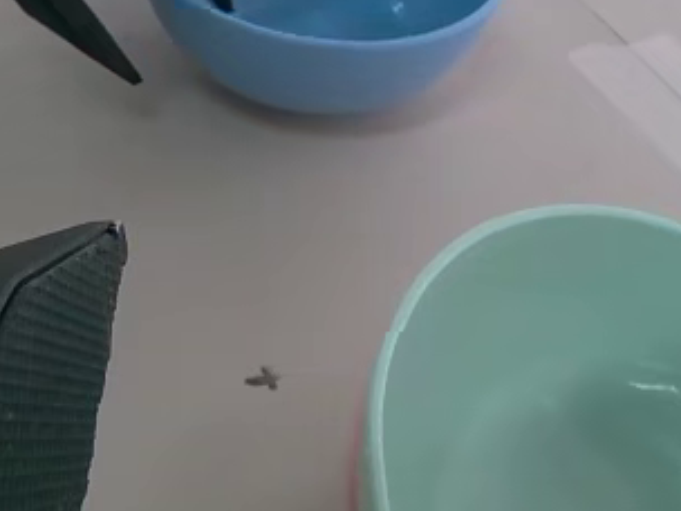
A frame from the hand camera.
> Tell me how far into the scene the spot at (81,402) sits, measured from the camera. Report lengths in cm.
9.0 cm
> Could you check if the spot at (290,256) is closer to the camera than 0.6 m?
yes
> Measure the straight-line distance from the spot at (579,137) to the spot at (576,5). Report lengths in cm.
9.0 cm
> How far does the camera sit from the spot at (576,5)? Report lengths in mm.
392 mm
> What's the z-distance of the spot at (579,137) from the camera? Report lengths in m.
0.336 m
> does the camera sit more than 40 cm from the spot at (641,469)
no
